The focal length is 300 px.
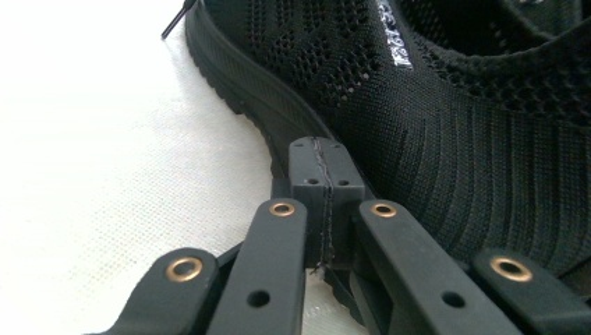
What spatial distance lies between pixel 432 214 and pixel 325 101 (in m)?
0.076

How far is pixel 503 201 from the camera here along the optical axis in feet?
0.381

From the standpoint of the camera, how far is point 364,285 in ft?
0.258

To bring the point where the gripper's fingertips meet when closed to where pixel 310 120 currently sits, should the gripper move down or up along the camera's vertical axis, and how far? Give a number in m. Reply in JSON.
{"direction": "up", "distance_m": 0.030}

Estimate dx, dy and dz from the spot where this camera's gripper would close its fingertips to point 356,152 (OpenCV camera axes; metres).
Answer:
(0.016, -0.013, 0.017)

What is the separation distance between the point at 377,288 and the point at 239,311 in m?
0.043

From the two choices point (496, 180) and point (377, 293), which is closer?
point (377, 293)

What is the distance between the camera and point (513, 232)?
0.109 metres

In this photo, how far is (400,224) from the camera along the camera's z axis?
7.2 centimetres

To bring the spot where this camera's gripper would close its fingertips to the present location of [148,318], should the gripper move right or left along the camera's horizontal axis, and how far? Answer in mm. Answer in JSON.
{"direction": "left", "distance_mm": 34}

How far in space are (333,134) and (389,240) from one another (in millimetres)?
83

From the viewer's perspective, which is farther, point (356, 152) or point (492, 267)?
point (356, 152)

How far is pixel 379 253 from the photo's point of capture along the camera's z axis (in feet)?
0.213

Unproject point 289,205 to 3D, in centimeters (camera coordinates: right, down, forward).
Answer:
(-0.1, 1.0, 7.7)

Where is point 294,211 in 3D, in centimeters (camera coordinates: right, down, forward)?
(0.0, 1.1, 7.5)

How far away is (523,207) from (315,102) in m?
0.100

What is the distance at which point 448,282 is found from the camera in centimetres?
5.3

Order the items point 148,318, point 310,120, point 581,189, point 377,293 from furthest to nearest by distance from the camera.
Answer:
1. point 310,120
2. point 581,189
3. point 377,293
4. point 148,318

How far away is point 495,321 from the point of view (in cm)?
4.7

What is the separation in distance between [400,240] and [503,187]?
0.259ft

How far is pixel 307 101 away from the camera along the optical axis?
0.528 ft

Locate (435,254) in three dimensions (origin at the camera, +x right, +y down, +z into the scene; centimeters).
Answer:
(2.9, 1.8, 6.1)

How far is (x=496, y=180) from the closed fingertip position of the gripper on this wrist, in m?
0.070

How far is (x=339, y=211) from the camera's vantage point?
0.287 feet

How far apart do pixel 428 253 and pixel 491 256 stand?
0.013 meters

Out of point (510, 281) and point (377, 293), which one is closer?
point (510, 281)

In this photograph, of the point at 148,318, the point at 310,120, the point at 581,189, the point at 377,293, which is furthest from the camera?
the point at 310,120
